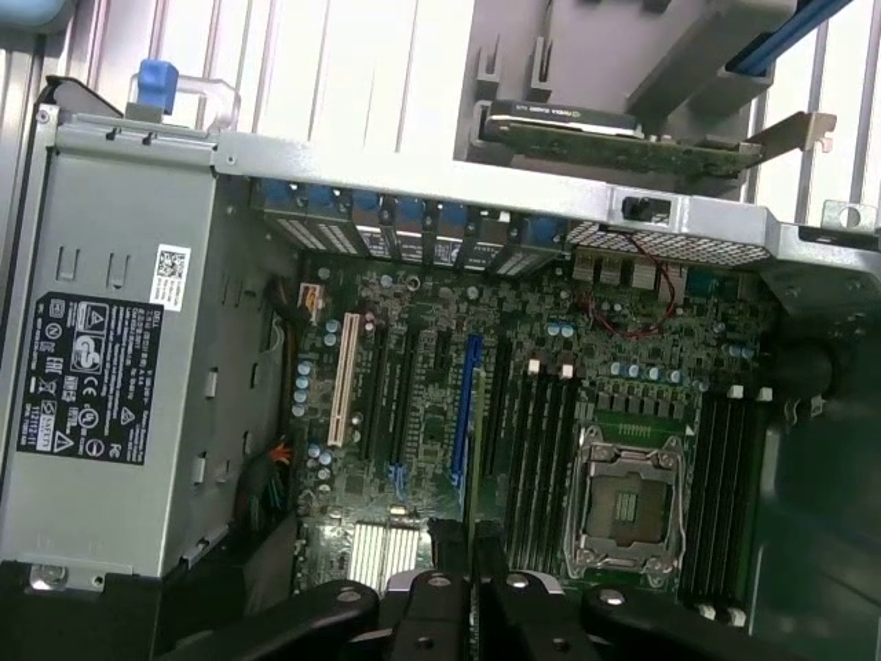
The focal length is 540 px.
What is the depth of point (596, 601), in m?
0.098
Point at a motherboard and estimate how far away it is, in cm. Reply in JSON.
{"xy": [533, 405], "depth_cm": 36.2}
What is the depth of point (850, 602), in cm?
28.3
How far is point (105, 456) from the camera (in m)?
0.212
